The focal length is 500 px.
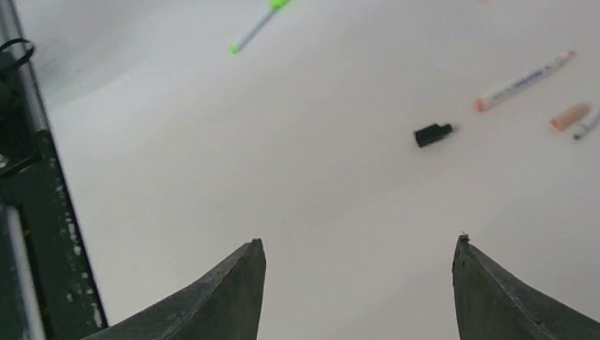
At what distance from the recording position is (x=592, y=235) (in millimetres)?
354

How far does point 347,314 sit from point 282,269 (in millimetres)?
69

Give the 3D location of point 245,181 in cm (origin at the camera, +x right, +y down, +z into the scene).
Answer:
(-4.9, 1.1, 47.5)

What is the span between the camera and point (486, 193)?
399mm

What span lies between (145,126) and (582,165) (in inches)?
16.89

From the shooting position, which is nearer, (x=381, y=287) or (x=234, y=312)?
(x=234, y=312)

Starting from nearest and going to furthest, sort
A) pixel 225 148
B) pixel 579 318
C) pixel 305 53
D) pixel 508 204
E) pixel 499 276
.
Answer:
pixel 579 318 < pixel 499 276 < pixel 508 204 < pixel 225 148 < pixel 305 53

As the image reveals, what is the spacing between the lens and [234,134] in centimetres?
51.1

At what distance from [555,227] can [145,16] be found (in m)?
0.541

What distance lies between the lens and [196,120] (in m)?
0.536

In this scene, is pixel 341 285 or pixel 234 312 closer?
pixel 234 312

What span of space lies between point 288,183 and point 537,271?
226 mm

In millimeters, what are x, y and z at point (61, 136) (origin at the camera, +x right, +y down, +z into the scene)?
(-257, -35, 578)

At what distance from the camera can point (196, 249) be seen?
0.450 metres

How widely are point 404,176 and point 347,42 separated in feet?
0.604

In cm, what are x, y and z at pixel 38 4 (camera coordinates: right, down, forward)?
(-35.2, -22.4, 73.6)

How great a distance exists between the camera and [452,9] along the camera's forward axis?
0.523m

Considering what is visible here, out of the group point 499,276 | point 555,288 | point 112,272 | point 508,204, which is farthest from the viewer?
point 112,272

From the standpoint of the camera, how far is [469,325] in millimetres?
119

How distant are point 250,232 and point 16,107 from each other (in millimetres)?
343

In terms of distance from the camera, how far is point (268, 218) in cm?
44.6

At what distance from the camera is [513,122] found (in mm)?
428

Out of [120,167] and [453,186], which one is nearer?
[453,186]
